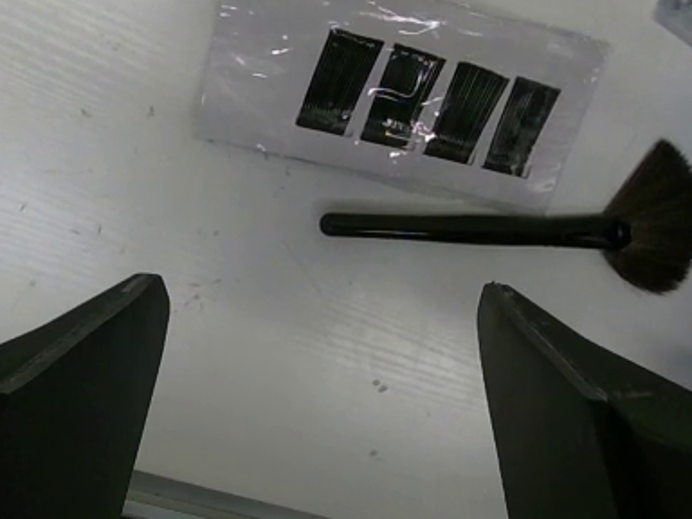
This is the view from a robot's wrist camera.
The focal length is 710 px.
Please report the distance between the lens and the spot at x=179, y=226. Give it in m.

0.311 m

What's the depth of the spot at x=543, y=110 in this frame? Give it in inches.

12.5 in

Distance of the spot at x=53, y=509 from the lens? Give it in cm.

9.8 cm

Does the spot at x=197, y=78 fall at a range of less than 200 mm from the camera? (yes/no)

no

